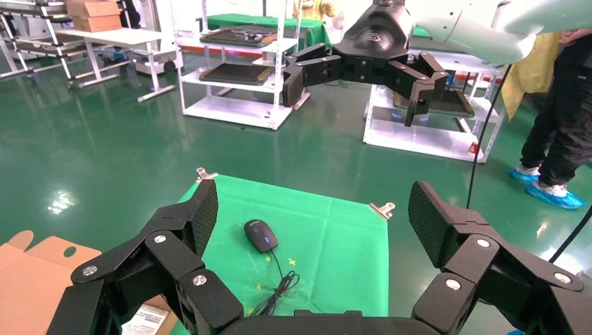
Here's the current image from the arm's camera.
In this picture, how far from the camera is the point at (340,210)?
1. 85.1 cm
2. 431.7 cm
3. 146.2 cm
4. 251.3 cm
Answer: 1
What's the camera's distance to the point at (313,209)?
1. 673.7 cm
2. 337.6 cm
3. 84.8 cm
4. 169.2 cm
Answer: 3
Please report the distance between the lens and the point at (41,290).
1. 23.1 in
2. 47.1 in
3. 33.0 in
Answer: 1
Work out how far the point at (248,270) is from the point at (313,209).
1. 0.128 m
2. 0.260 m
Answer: 2
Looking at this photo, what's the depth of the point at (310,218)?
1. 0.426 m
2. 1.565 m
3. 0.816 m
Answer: 3
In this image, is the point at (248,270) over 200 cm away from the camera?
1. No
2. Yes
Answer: 1
